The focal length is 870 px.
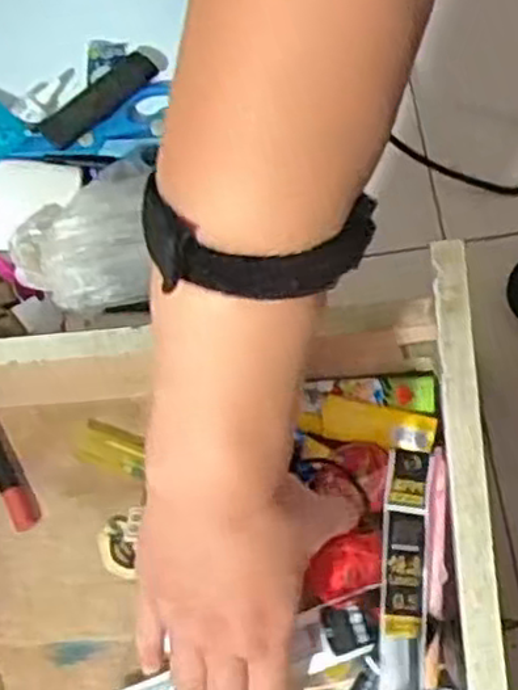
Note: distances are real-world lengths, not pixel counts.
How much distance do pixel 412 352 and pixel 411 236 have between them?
0.13 metres

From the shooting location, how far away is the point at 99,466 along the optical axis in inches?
20.45

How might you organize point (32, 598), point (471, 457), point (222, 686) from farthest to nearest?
point (32, 598)
point (222, 686)
point (471, 457)

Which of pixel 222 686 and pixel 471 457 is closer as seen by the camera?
pixel 471 457

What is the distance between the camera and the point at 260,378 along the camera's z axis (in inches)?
12.25

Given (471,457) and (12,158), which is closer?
(471,457)

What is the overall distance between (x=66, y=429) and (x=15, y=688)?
0.483 feet

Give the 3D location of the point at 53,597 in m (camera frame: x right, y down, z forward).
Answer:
(-0.117, 0.144, 0.505)

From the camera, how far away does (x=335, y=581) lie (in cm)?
43.5

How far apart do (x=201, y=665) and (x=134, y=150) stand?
12.16 inches

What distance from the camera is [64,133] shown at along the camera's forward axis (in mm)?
553

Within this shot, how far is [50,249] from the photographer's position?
49.0 centimetres

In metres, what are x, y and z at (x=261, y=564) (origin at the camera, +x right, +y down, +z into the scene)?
(0.001, 0.092, 0.364)

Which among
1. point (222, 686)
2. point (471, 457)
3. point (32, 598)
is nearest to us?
point (471, 457)

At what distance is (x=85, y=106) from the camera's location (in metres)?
0.56

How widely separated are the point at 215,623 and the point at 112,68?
35.3 cm

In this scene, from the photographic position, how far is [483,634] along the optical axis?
33.7cm

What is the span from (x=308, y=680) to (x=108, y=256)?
0.815 feet

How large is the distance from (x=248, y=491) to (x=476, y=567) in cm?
9.8

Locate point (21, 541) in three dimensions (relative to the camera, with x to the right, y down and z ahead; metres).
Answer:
(-0.137, 0.115, 0.518)

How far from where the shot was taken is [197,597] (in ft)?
1.25

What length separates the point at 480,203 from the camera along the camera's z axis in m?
0.56
